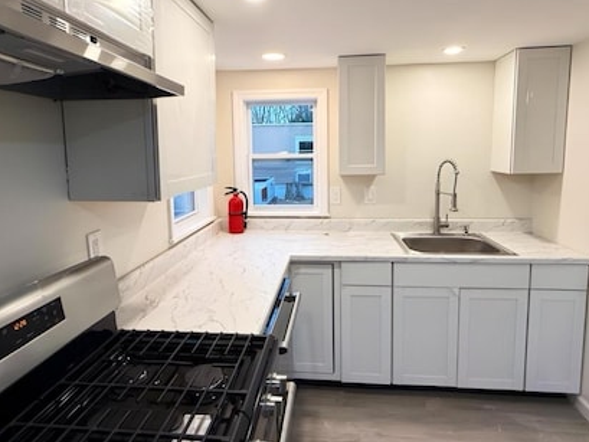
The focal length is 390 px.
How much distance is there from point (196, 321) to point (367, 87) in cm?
191

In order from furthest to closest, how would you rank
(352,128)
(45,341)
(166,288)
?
1. (352,128)
2. (166,288)
3. (45,341)

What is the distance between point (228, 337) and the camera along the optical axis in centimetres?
132

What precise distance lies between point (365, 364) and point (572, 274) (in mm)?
1327

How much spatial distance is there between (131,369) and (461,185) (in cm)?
257

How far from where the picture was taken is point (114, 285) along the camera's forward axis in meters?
1.31

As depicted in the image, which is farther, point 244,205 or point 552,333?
point 244,205

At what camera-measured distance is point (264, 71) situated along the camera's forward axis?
293 centimetres

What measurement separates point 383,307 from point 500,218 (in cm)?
123

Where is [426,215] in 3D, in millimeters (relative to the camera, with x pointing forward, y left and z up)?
(2993, -1016, 57)

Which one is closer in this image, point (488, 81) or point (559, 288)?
point (559, 288)

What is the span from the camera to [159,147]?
1.26 m

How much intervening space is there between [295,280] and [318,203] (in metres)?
0.81

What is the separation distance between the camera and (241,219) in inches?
119

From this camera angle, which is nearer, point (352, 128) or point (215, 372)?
point (215, 372)

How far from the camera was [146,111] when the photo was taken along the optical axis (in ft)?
4.04

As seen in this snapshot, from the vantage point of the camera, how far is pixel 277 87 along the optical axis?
294 cm

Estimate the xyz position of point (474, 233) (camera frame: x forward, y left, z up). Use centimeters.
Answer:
(287, -132, -8)

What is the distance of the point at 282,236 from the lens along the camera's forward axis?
290 centimetres

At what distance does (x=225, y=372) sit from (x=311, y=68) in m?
2.37

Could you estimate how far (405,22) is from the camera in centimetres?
191

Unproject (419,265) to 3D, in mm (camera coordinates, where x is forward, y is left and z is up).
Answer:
(2391, -760, -259)

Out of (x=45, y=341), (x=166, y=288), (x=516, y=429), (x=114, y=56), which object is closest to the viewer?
(x=114, y=56)
